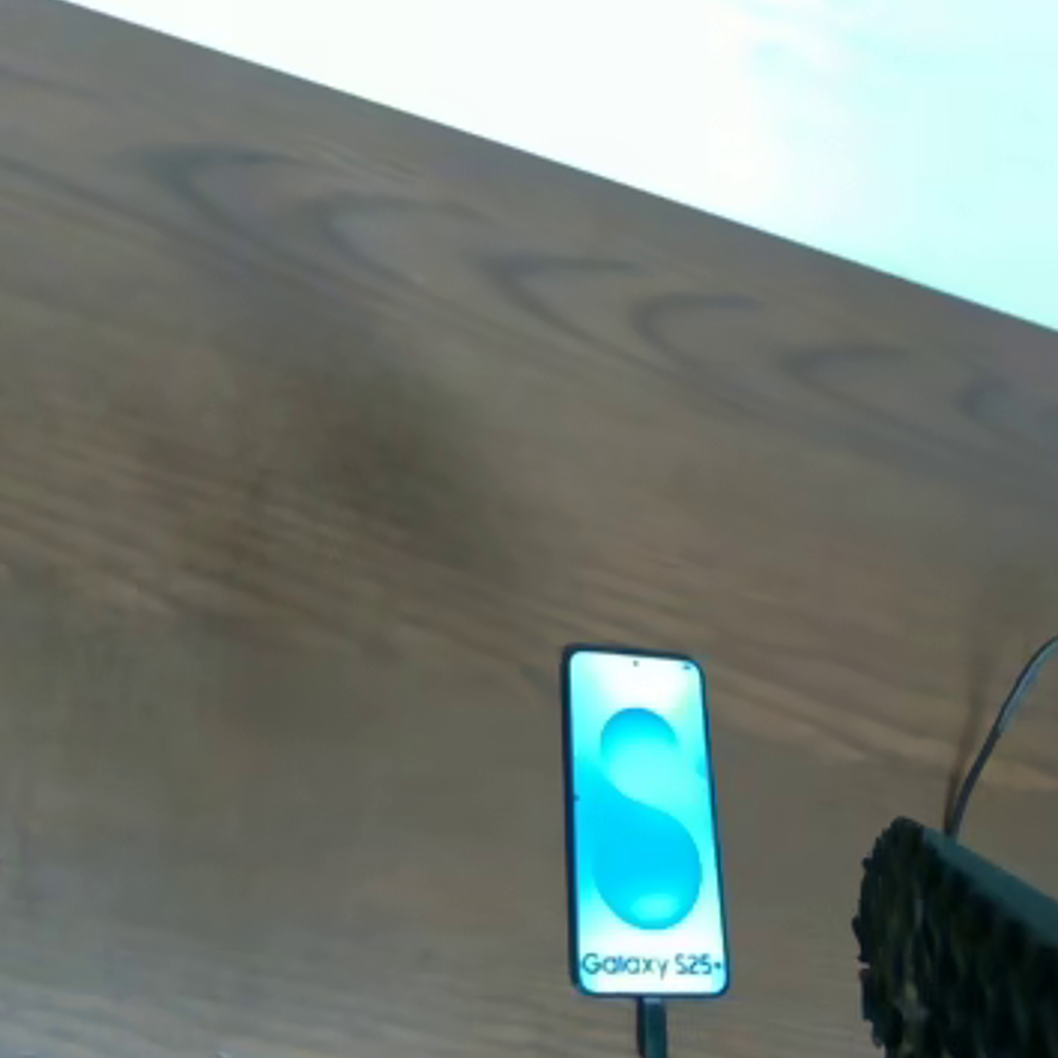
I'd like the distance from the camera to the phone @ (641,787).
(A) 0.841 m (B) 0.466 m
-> (B) 0.466 m
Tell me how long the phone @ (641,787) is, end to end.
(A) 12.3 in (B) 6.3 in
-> (B) 6.3 in
